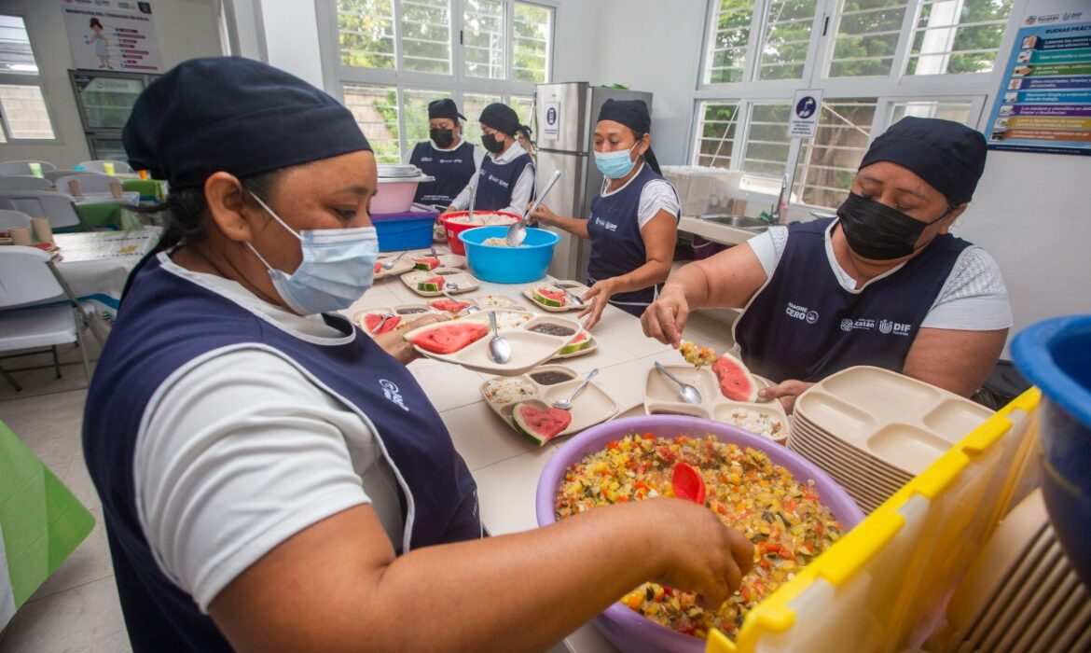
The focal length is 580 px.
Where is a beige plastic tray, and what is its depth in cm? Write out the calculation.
Position in the image: (890, 415)
Opposite edges: (797, 400), (970, 430)
Apparent span = sqrt((970 - 797)^2 + (430 - 400)^2) = 176 px
Physical span ≈ 23.8 cm
Distance = focal length * physical span / apparent span = 580 * 23.8 / 176 = 78.4 cm
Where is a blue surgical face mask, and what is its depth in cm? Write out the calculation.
Position in the image: (325, 268)
Opposite edges: (270, 279), (378, 257)
Apparent span = sqrt((378 - 270)^2 + (279 - 257)^2) = 110 px
Physical span ≈ 12.6 cm
Distance = focal length * physical span / apparent span = 580 * 12.6 / 110 = 66.4 cm
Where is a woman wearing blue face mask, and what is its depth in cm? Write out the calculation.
Position in the image: (625, 215)
Opposite edges: (623, 309), (628, 102)
Apparent span = sqrt((628 - 623)^2 + (309 - 102)^2) = 207 px
Physical span ≈ 65.8 cm
Distance = focal length * physical span / apparent span = 580 * 65.8 / 207 = 184.4 cm
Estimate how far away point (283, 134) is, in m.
0.576
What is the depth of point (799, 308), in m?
1.177
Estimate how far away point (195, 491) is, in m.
0.430
